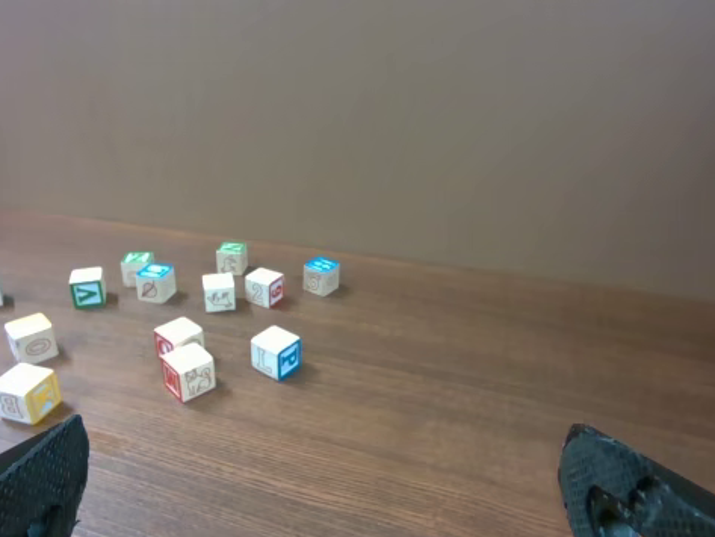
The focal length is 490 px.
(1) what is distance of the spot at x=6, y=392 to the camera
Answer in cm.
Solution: Roughly 32.2 cm.
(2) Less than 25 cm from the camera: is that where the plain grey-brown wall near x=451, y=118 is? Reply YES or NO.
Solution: NO.
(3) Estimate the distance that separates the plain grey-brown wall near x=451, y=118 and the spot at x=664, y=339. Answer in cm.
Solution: Roughly 31.4 cm.
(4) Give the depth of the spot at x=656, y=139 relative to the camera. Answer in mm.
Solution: Roughly 529 mm.
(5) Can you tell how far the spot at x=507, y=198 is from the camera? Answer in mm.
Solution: Roughly 585 mm.
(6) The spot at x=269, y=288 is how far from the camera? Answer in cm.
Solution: Roughly 49.8 cm.
